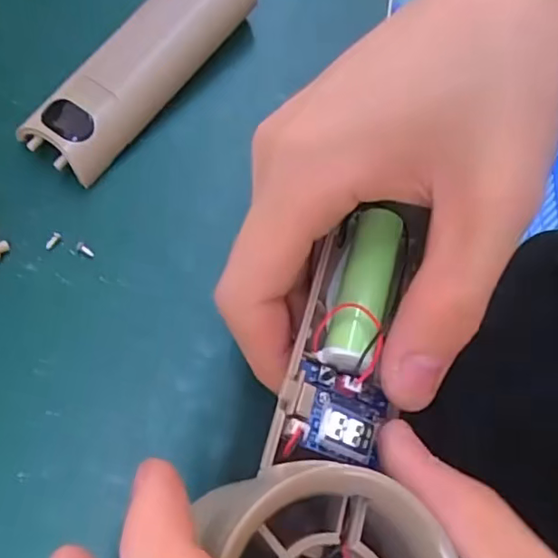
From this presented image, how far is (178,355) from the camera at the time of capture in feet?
0.630

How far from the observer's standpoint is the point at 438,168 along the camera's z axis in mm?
145

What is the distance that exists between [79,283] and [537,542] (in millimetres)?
155

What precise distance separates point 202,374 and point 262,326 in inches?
1.78

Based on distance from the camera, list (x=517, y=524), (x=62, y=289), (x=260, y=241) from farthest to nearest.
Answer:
(x=62, y=289) → (x=260, y=241) → (x=517, y=524)

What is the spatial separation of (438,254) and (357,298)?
0.105ft

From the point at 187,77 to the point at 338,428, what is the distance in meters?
0.150

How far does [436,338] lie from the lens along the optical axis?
15.0cm

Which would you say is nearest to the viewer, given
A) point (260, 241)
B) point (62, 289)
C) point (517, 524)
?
point (517, 524)

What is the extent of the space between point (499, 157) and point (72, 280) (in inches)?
5.51

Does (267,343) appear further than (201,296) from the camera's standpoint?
No

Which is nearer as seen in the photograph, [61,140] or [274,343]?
[274,343]

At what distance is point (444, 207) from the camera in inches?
5.78

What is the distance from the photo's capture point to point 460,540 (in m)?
0.125

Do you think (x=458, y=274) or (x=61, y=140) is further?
(x=61, y=140)

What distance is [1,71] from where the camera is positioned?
0.232 meters

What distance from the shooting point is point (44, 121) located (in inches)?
8.08

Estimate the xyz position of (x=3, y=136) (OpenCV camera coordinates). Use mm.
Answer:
(-104, -54, 217)

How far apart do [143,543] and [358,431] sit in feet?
0.204

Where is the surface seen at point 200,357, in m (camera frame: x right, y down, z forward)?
(-0.026, 0.026, 0.193)

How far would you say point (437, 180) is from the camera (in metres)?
0.146

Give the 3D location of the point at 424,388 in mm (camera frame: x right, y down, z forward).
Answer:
(39, 29, 155)

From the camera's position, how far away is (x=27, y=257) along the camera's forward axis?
19.9 centimetres
